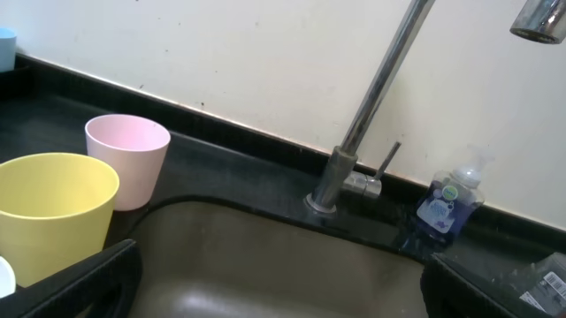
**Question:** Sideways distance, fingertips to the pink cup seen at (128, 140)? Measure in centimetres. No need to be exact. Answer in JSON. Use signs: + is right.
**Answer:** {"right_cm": -18}

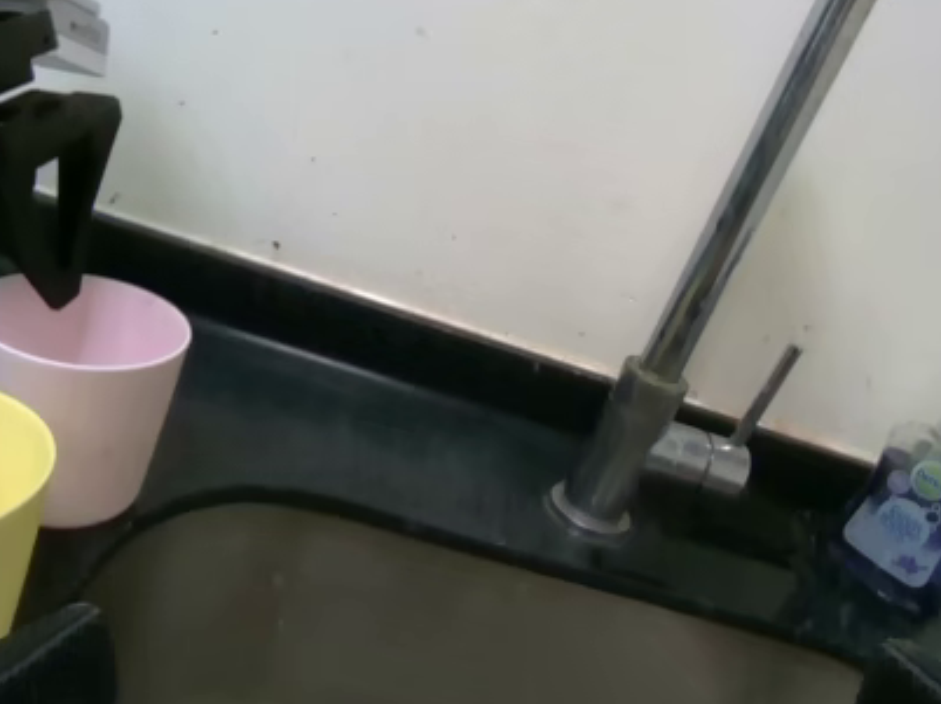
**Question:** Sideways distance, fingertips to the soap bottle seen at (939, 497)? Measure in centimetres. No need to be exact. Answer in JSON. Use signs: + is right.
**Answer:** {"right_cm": 25}

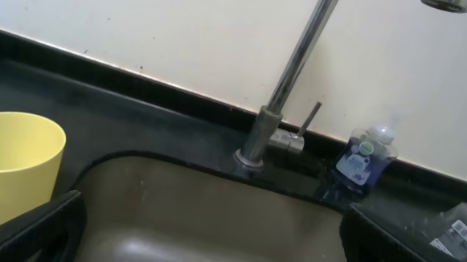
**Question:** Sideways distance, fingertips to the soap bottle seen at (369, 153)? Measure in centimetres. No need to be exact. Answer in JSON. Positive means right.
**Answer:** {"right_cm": 25}

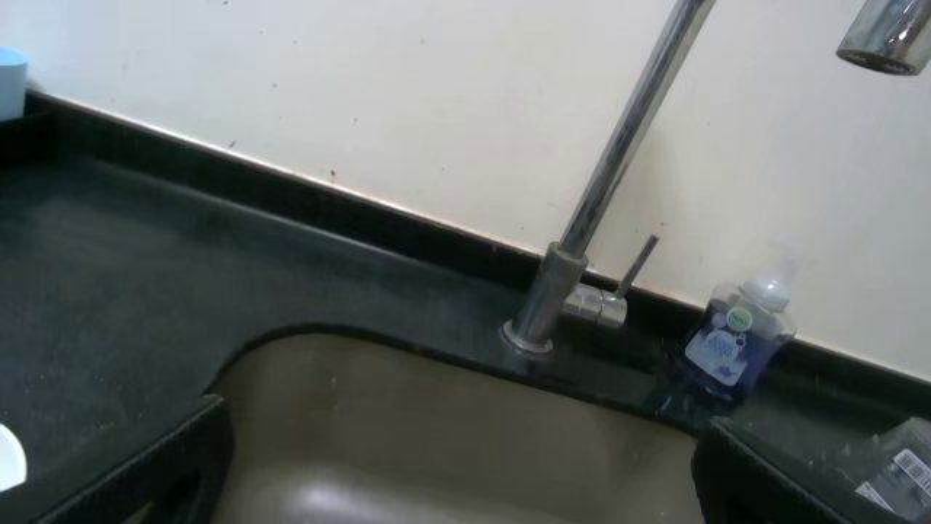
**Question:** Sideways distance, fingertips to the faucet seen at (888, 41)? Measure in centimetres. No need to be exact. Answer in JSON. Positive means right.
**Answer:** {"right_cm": 19}

